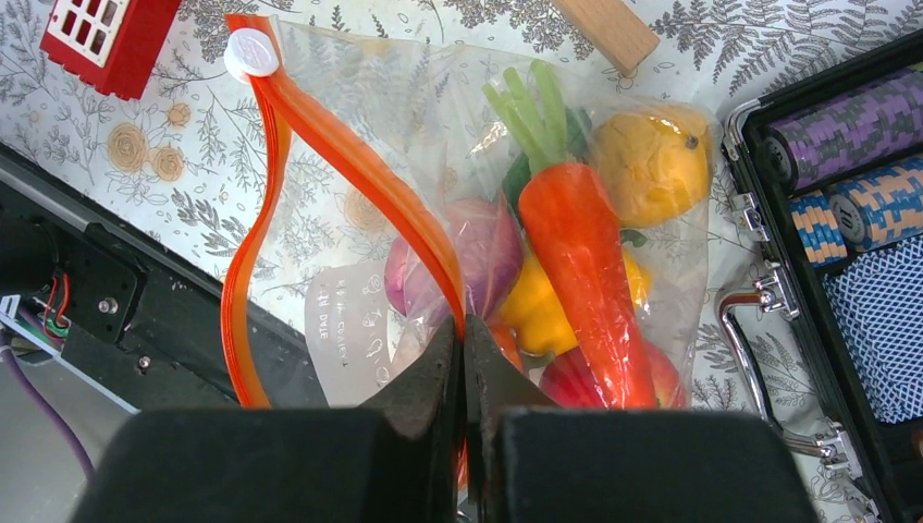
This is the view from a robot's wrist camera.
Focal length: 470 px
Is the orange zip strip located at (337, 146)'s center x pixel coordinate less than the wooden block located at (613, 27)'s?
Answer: yes
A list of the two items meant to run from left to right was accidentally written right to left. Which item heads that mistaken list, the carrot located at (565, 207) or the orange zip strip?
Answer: the carrot
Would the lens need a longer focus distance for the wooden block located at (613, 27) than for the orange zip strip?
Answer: yes
